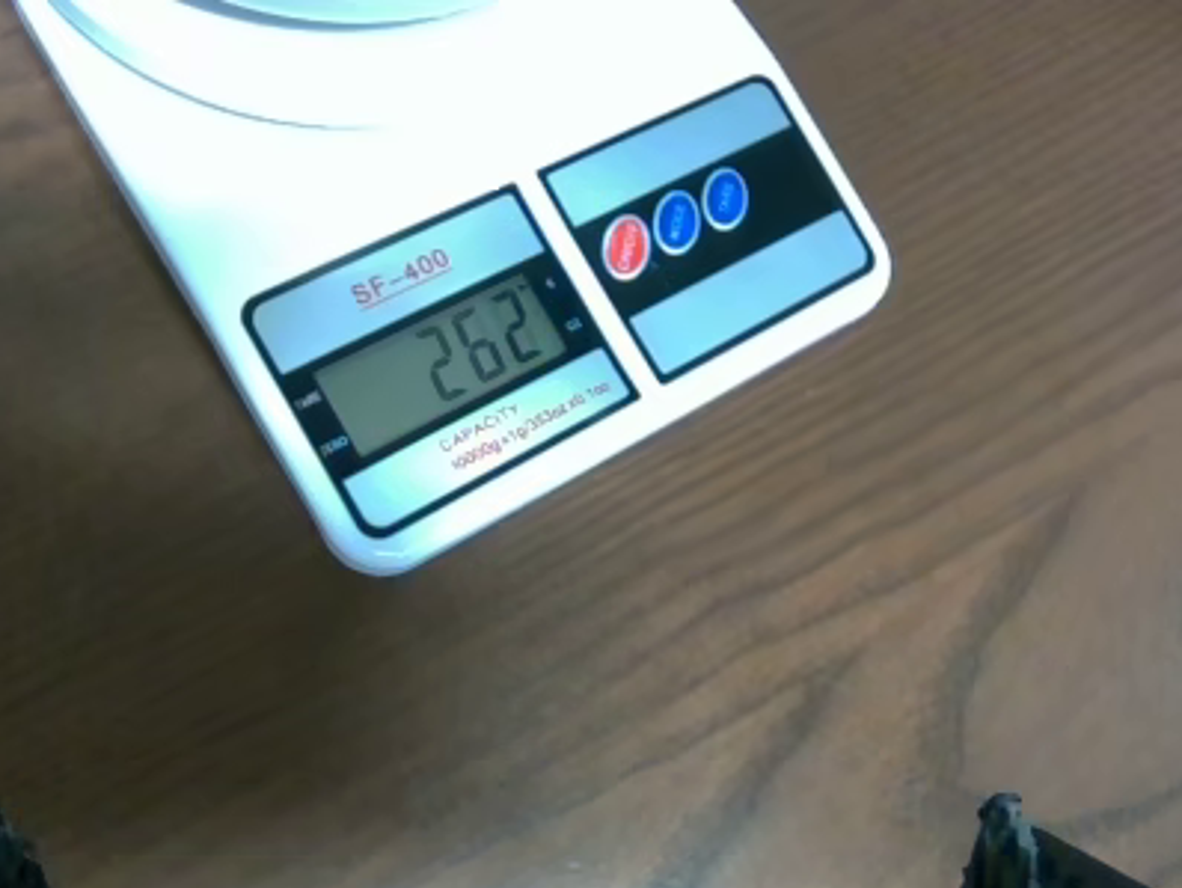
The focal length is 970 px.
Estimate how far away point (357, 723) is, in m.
0.195
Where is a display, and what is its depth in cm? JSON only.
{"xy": [488, 340], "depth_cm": 20.4}
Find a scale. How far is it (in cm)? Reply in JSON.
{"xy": [503, 212], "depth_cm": 21.0}
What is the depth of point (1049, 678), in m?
0.222
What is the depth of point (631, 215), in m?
0.217
